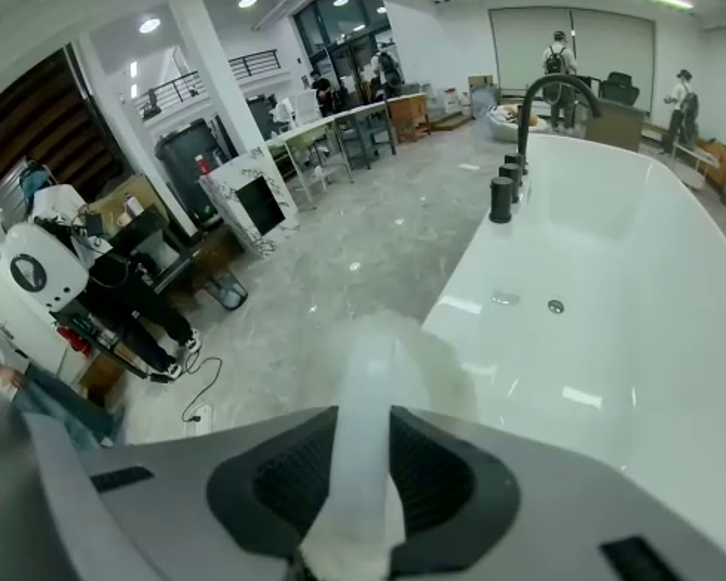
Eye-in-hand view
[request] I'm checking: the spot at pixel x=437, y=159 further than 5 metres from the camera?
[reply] no
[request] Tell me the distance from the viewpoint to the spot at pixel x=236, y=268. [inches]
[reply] Approximately 73.8 inches.
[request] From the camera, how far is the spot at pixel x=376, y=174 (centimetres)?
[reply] It's roughly 252.8 centimetres from the lens.
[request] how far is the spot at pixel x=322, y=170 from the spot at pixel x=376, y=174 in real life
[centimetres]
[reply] Roughly 63.2 centimetres in a straight line.
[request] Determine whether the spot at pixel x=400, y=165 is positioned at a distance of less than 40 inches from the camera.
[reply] no
